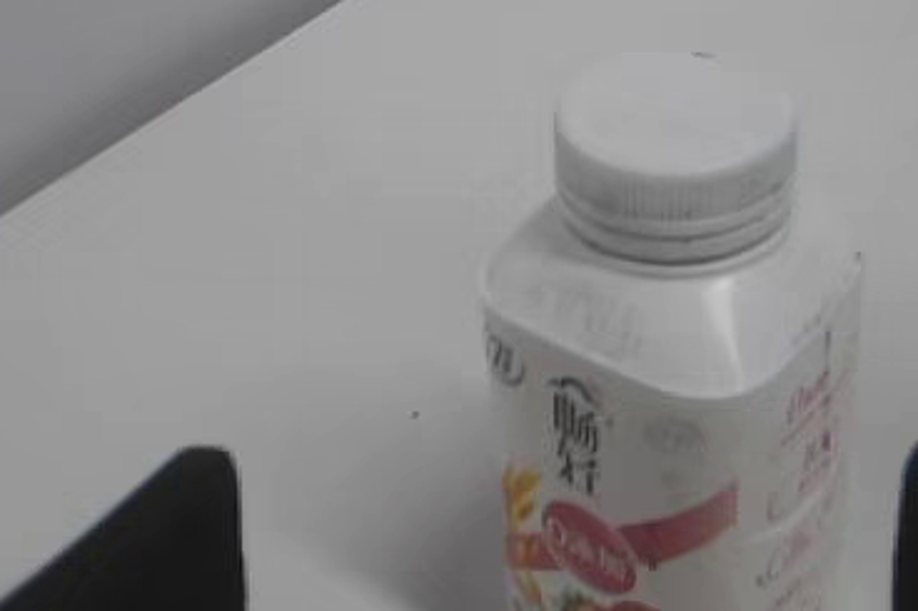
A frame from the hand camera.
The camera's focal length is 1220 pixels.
How far should I advance the hand so its fingertips are level with the bottle near 679,490?
A. 10 cm
B. 7 cm
B
Should the end effector go left or right so it's aligned with the bottle near 679,490?
A. left
B. right
B
